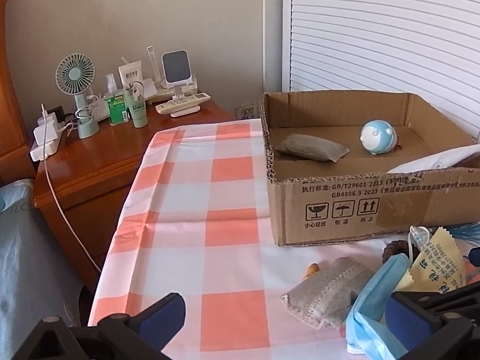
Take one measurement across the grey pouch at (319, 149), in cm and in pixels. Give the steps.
Physical size: about 8.0 cm
Edge pixels: (283, 141), (344, 155)
Size in pixels = sqrt((344 - 283)^2 + (155 - 141)^2) = 63 px
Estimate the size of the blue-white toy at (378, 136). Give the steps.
Physical size: about 4.5 cm
Edge pixels: (373, 120), (384, 153)
Size in pixels = sqrt((384 - 373)^2 + (153 - 120)^2) = 35 px
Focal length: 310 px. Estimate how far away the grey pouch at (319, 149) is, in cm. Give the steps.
Depth = focal length * physical size / size in pixels = 310 * 8.0 / 63 = 39.4 cm
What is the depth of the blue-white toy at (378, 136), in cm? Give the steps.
Depth = focal length * physical size / size in pixels = 310 * 4.5 / 35 = 39.9 cm
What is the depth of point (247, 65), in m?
0.977
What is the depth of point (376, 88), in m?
0.708
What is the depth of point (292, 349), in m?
0.226
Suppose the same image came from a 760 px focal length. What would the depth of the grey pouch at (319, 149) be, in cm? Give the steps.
Depth = focal length * physical size / size in pixels = 760 * 8.0 / 63 = 96.5 cm
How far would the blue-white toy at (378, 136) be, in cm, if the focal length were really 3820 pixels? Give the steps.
Depth = focal length * physical size / size in pixels = 3820 * 4.5 / 35 = 491.1 cm
